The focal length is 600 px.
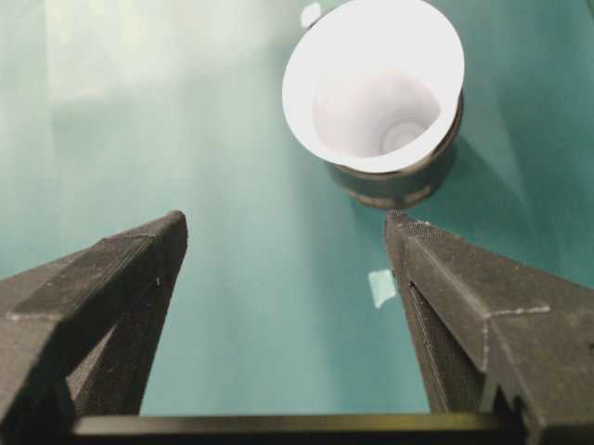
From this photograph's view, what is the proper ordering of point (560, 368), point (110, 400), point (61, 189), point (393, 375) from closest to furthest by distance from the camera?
point (560, 368), point (110, 400), point (393, 375), point (61, 189)

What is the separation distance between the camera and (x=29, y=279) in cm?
9.8

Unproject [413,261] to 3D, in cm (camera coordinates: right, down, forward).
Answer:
(2.5, 0.6, 12.4)

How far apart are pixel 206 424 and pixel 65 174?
1.062ft

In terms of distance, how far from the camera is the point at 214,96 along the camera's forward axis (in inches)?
14.29

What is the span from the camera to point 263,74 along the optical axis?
361 mm

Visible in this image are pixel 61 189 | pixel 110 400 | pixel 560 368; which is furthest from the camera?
pixel 61 189

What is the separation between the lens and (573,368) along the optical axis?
0.245 ft

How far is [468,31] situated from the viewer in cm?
34.5

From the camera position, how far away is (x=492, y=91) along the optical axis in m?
0.33

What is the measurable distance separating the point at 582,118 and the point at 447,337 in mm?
251

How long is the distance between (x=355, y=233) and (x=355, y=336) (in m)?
0.06

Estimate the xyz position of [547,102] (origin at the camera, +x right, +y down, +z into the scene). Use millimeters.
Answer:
(137, -70, 326)

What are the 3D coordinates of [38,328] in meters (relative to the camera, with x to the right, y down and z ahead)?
(-0.034, 0.013, 0.082)

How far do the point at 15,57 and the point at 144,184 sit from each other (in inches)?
5.26

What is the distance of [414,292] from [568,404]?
2.45 inches

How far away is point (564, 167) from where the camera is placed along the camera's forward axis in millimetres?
316

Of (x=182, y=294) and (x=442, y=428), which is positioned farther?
(x=182, y=294)

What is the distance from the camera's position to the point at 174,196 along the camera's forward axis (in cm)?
35.1

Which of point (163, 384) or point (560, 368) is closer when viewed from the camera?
point (560, 368)

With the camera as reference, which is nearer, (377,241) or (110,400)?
(110,400)

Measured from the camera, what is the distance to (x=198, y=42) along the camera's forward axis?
37.4cm

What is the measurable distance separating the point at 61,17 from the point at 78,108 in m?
0.07
